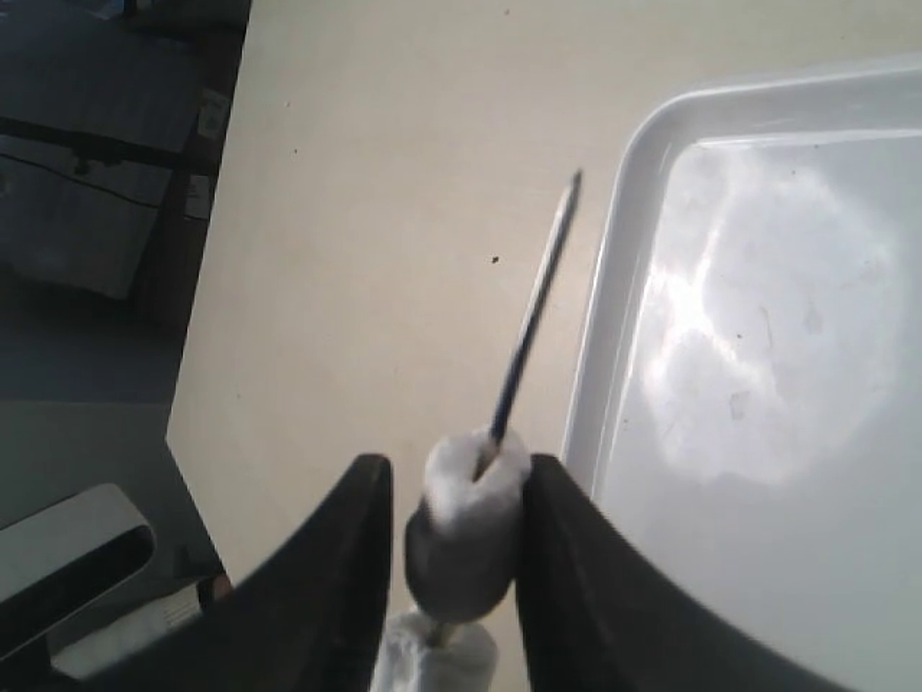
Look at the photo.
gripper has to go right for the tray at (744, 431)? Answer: Yes.
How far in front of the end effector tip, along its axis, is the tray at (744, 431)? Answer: Around 9.0 centimetres.
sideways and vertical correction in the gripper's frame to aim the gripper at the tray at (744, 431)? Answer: Right by 8.9 centimetres, down by 3.8 centimetres.
